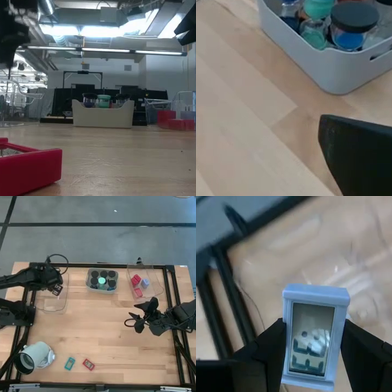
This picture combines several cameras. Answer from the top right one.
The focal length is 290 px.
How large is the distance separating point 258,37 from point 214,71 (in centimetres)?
9.1

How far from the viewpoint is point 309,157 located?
323 mm

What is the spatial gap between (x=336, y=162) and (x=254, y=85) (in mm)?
287

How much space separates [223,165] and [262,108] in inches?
3.35

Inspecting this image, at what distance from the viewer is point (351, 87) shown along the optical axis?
1.214ft

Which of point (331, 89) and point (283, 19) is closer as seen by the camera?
point (331, 89)

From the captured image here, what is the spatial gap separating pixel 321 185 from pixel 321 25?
196 millimetres

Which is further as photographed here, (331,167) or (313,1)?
(313,1)

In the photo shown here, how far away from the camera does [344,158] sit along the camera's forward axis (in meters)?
0.095

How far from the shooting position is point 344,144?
0.094 m

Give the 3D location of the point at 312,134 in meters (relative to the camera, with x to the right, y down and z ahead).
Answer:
(0.019, 0.040, 0.340)

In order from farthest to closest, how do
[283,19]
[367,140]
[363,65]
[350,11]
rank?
[283,19], [363,65], [350,11], [367,140]

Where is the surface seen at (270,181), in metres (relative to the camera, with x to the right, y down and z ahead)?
(-0.025, 0.085, 0.303)

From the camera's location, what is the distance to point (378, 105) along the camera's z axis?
0.371 meters

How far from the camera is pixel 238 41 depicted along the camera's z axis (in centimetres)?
42.7

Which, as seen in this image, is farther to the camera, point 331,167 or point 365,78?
point 365,78

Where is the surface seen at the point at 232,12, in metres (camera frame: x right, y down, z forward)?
(-0.102, -0.143, 0.468)

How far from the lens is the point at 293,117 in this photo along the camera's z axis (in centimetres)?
35.2

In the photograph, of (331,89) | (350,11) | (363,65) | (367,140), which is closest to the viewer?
(367,140)

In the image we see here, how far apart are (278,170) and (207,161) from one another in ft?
0.253

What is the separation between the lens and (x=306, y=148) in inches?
12.94

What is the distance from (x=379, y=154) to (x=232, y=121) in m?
0.280

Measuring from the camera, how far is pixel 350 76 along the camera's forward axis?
34.7cm
